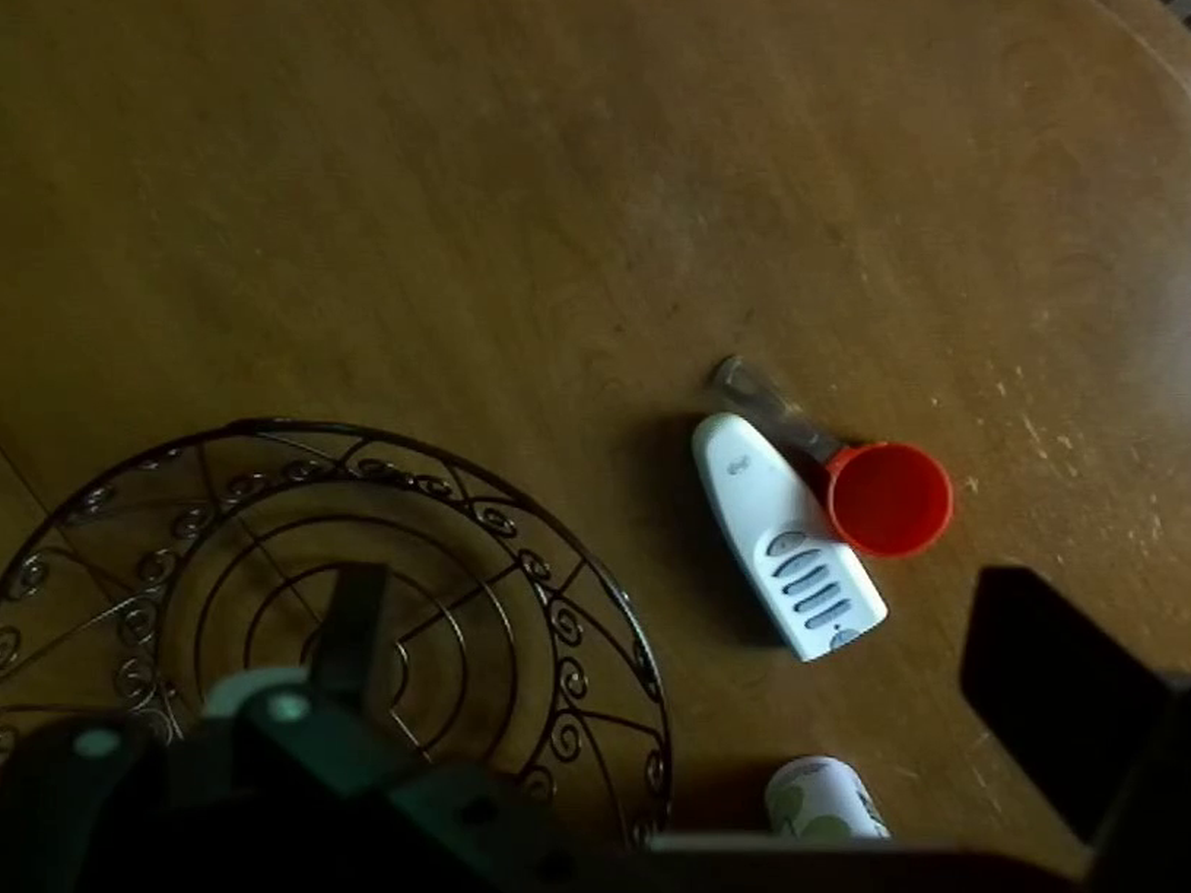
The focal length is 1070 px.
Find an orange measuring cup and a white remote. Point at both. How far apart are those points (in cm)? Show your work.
Orange measuring cup: at (889, 498), depth ≈ 48.6 cm
White remote: at (804, 571), depth ≈ 51.0 cm
Gap in the image plane ≈ 4.6 cm
Depth gap = 51.0 − 48.6 = 2.4 cm
Straight-line distance = √(gap in the image plane² + depth gap²) = √(4.6² + 2.4²) = 5.2 cm
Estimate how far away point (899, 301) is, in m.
0.496
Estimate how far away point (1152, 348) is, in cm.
49.6
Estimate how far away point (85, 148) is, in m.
0.497
